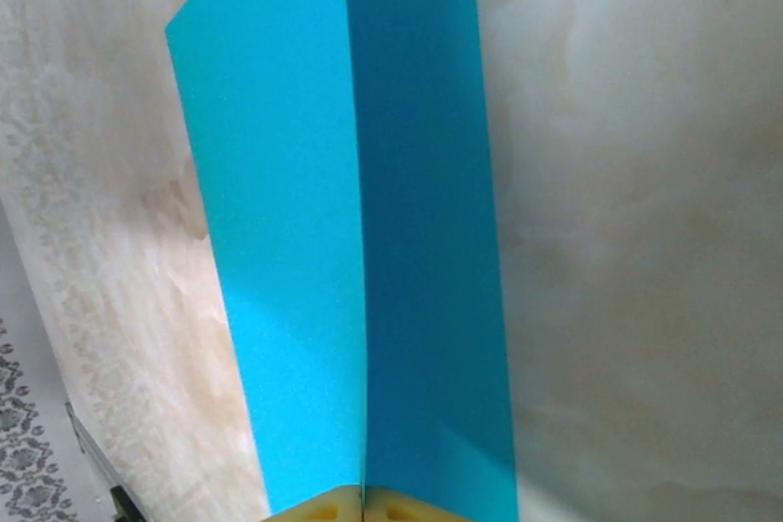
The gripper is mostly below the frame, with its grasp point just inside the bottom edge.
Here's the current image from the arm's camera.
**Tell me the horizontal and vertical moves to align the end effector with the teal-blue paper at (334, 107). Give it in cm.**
0.4 cm left, 6.6 cm up

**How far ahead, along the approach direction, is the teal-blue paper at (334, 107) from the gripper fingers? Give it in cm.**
approx. 1.8 cm

